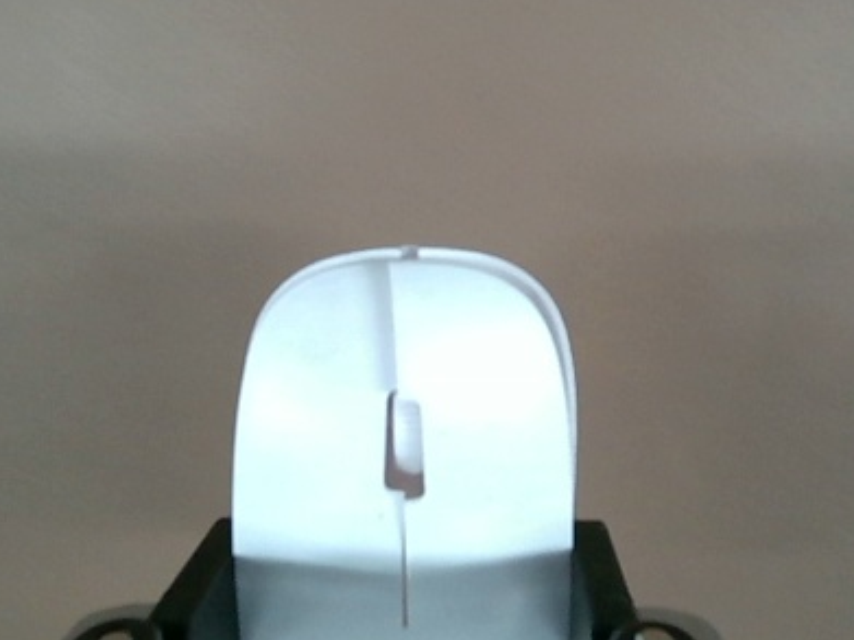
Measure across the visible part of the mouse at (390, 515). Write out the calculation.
Real span ≈ 5.7 cm
Endpoints: (232, 515), (573, 515)
Apparent span = 573 − 232 = 341 px
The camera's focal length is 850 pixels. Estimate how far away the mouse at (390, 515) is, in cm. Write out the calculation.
Distance = focal length × real span / apparent span = 850 × 5.7 / 341 = 14.2 cm
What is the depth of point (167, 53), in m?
0.29
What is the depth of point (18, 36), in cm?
28.9
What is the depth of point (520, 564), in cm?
14.3
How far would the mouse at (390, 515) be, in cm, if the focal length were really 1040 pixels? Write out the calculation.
Distance = focal length × real span / apparent span = 1040 × 5.7 / 341 = 17.4 cm
